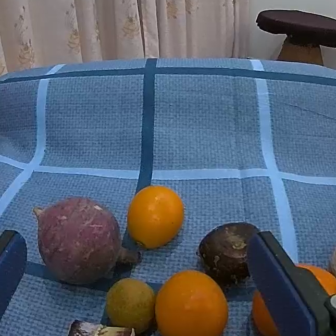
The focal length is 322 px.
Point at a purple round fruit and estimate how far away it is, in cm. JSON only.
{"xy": [77, 239], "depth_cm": 15.2}
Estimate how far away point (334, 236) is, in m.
0.181
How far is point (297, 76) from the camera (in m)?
0.273
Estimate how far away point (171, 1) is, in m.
1.522
